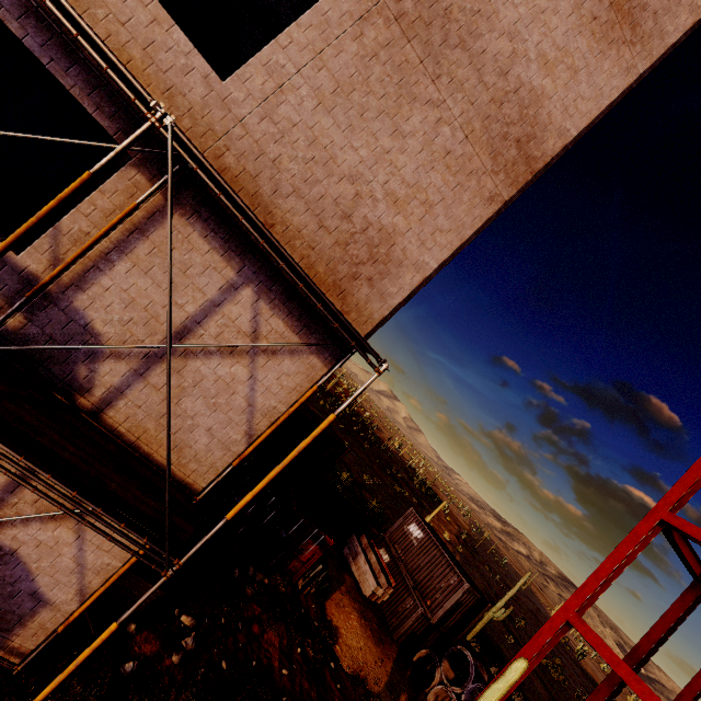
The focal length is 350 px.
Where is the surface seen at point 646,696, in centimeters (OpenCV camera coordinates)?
(678, 791, 802)

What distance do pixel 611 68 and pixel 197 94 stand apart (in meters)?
7.99

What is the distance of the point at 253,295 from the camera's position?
19.9ft

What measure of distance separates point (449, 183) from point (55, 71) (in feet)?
20.5

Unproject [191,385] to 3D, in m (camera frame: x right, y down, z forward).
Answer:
(-2.76, 0.60, 6.06)

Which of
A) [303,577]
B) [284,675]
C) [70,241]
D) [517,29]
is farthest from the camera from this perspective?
[303,577]

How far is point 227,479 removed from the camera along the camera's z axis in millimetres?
13586

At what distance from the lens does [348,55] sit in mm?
5777

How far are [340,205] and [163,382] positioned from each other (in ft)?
14.1

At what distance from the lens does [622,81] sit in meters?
7.18

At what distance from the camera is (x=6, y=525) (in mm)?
5711

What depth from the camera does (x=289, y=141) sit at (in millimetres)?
5781

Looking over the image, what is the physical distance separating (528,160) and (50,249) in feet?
27.8

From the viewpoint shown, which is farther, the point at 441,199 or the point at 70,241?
the point at 441,199

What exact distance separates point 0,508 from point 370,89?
30.2 feet

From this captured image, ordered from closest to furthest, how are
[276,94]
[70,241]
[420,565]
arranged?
[70,241] < [276,94] < [420,565]

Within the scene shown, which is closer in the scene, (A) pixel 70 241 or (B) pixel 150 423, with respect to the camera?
(A) pixel 70 241

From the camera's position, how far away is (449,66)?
623cm

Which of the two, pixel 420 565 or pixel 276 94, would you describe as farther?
pixel 420 565

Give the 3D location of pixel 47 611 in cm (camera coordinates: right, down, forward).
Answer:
(-529, 456, 612)

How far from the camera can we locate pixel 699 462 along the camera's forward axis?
10.6m

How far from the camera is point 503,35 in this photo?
638 centimetres

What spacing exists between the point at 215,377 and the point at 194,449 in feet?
4.52
